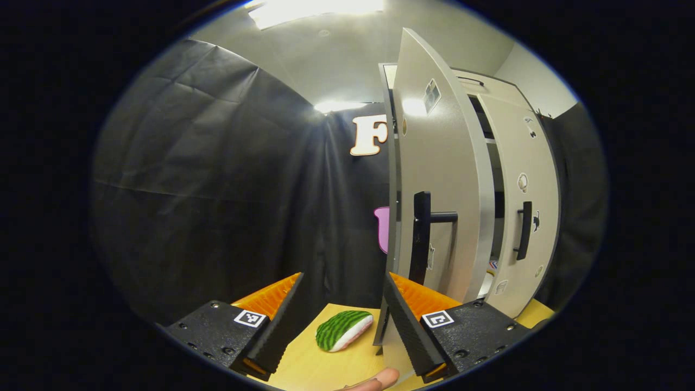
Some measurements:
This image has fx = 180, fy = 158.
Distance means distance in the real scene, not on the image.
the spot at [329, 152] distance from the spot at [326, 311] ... 108.9 cm.
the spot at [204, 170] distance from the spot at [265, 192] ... 29.7 cm.
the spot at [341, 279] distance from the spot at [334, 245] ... 27.6 cm.
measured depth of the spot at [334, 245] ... 103.5 cm.
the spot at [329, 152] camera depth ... 107.5 cm.
